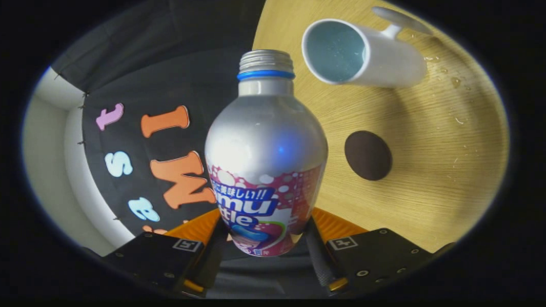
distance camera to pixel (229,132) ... 0.066 m
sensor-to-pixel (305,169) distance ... 0.070 m
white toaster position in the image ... Not found
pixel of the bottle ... (265,163)
